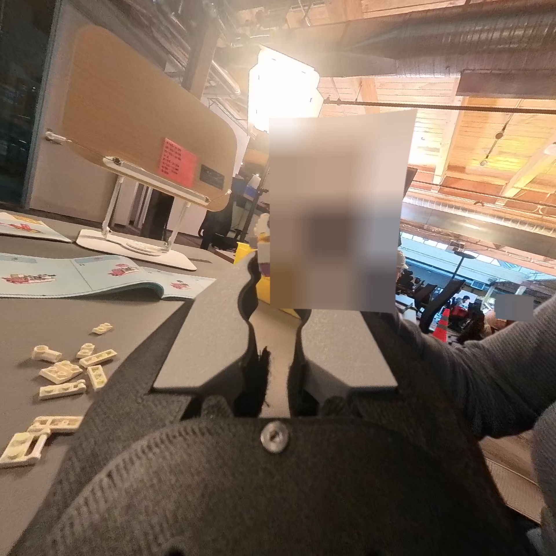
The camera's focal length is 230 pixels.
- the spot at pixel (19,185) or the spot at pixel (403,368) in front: the spot at pixel (403,368)
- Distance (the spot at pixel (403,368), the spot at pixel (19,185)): 4.55m
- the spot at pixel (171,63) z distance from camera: 3.48m
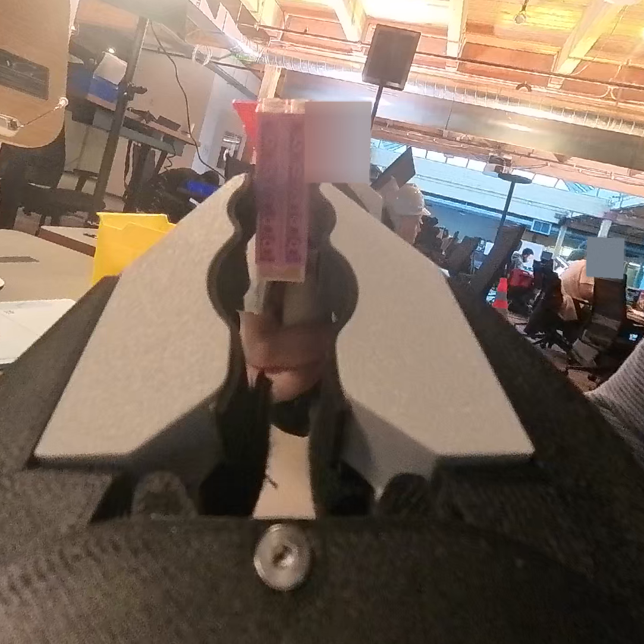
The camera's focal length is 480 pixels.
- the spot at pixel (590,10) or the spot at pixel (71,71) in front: the spot at pixel (71,71)
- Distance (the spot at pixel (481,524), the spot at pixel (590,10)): 5.26m
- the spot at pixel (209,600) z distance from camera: 0.05m
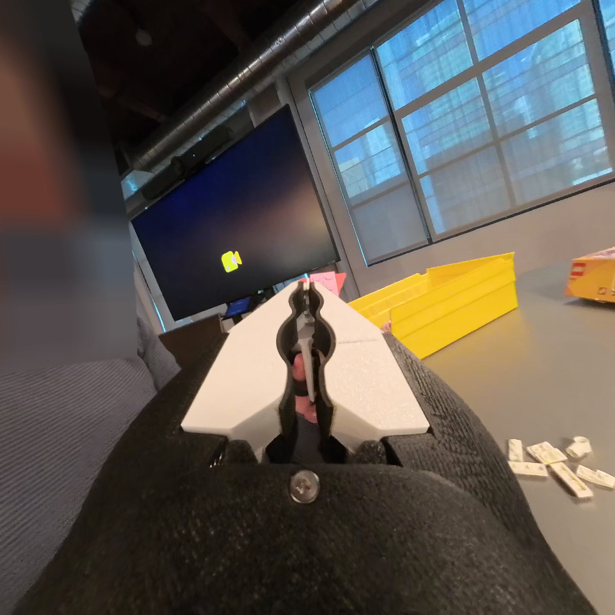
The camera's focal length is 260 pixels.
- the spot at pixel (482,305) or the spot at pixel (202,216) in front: the spot at pixel (482,305)
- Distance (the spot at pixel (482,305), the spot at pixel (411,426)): 0.48m
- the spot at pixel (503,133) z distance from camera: 2.38m
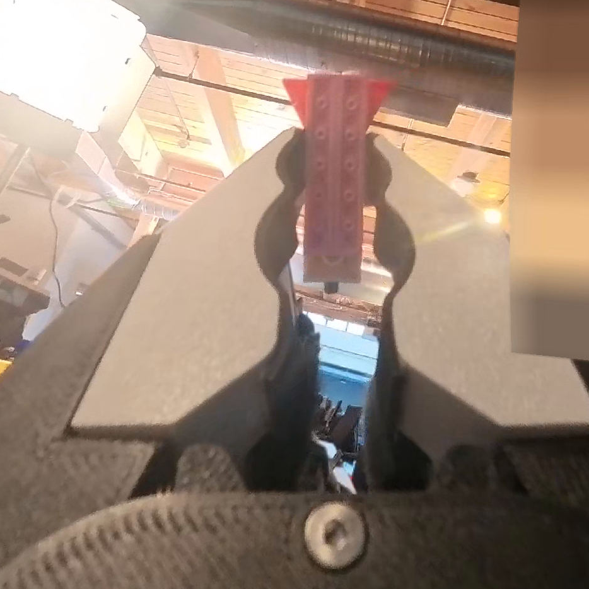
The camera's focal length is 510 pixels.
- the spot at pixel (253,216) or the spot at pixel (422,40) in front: the spot at pixel (253,216)
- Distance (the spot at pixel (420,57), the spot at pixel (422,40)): 0.09m
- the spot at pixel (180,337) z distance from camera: 0.08m
